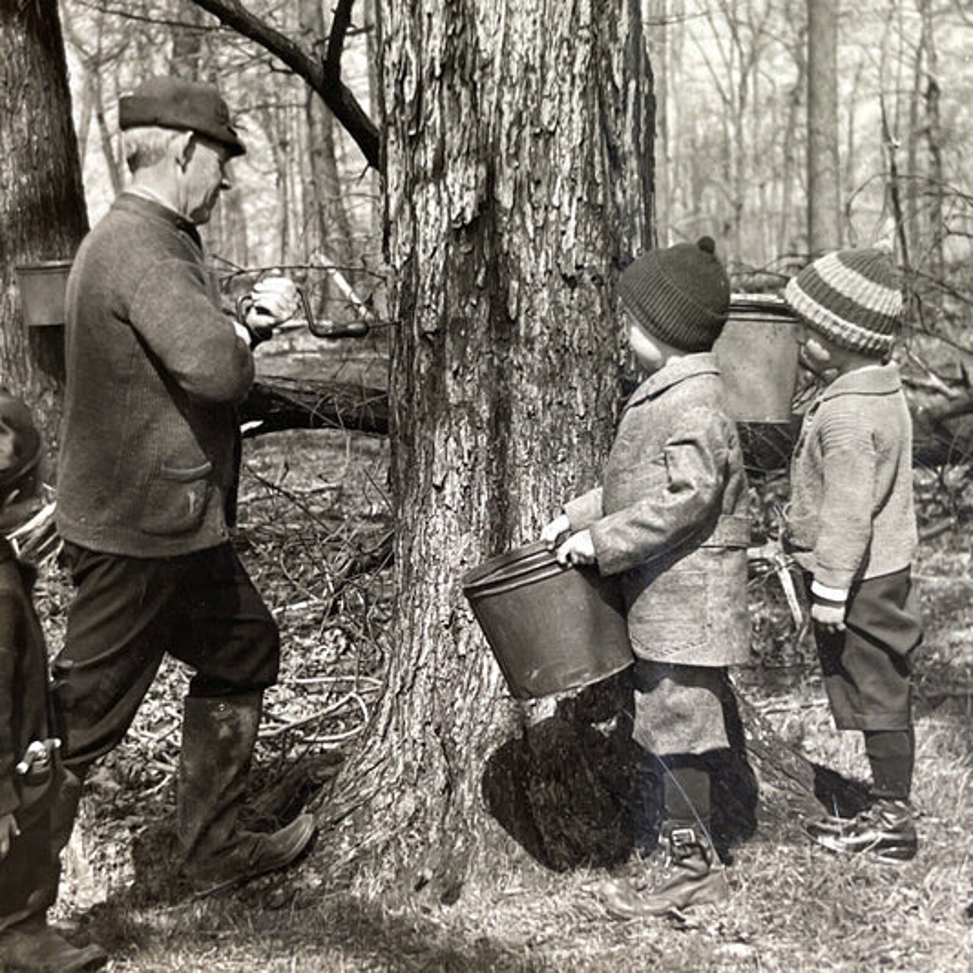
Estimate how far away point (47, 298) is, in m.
6.203
